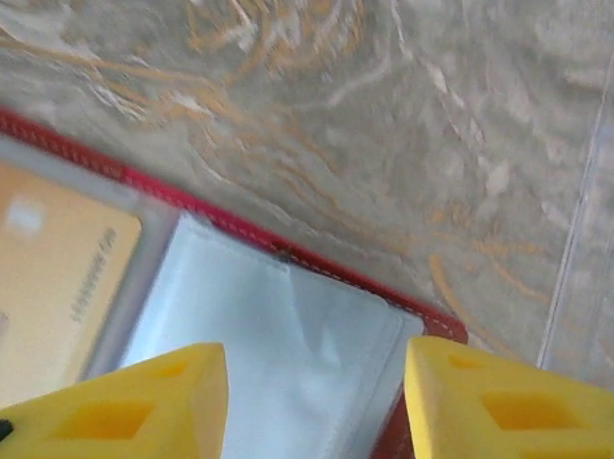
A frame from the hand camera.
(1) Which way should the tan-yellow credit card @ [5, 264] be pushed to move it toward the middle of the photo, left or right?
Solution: right
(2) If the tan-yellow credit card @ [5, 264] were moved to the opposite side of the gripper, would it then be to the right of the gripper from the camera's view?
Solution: yes
